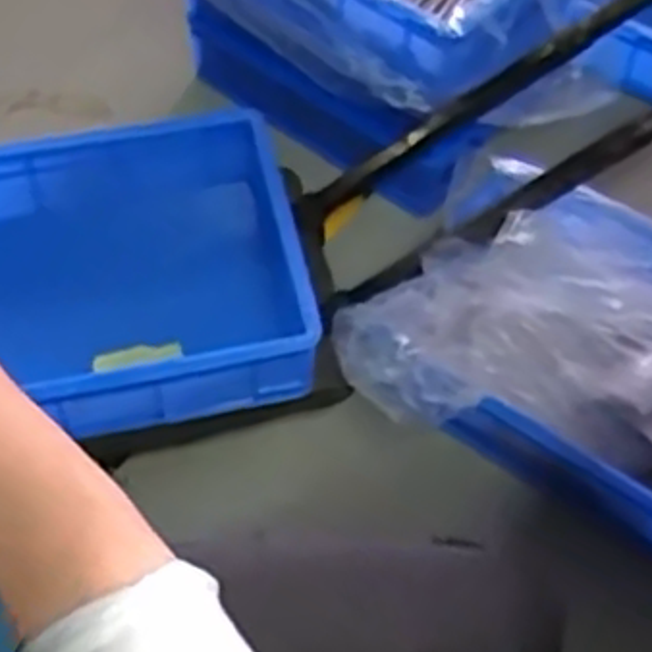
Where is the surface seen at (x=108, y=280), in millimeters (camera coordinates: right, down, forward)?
(-225, -48, 1113)

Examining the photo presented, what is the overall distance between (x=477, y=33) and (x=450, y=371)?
34.2 centimetres

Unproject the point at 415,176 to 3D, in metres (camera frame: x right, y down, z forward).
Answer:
(0.105, -0.178, 1.271)

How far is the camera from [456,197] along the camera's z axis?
1.155m

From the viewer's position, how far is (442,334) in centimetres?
109.4

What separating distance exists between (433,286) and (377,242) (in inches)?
8.79

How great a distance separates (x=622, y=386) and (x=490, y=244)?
192 mm

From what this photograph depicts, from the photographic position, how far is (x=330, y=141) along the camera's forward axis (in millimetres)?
1317

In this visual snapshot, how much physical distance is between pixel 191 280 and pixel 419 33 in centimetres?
34.3

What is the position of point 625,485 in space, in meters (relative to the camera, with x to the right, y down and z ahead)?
(0.277, 0.145, 1.035)

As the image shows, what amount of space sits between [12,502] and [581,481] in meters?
0.843

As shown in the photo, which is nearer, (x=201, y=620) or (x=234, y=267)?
(x=201, y=620)

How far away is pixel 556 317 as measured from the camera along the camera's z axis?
1083 mm

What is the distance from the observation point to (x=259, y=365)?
1.033m

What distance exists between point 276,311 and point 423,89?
0.911 ft

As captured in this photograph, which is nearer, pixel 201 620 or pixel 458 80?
pixel 201 620

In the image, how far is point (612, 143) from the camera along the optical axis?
0.957m

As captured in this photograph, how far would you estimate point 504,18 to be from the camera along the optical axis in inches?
42.68

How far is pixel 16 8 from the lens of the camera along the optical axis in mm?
1688

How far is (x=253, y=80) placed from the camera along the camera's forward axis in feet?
4.257
